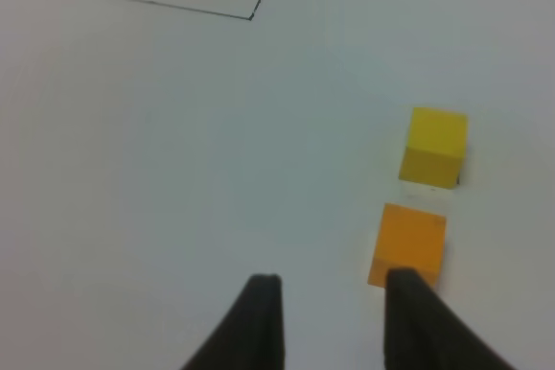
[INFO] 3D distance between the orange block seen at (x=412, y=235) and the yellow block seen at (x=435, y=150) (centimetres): 7.0
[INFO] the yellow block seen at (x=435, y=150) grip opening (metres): 0.040
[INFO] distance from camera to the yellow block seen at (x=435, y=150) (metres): 0.402
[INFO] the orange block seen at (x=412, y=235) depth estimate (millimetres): 362
